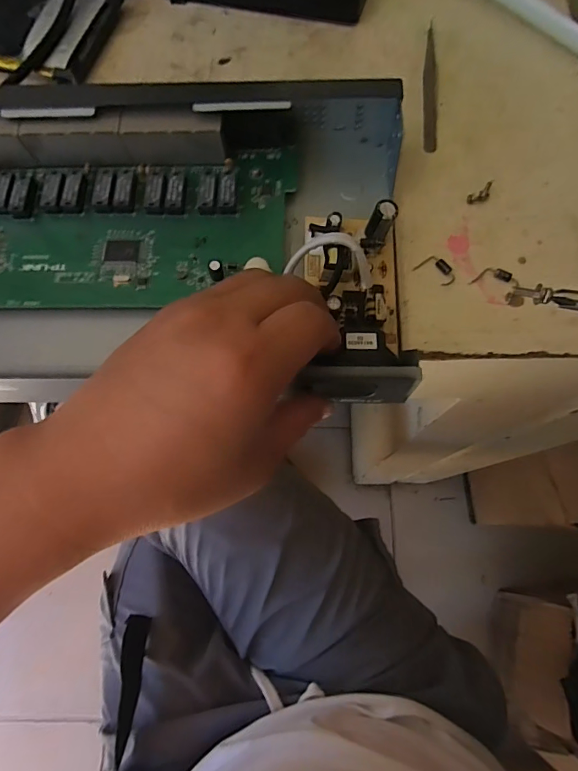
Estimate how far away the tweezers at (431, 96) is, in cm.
29.4
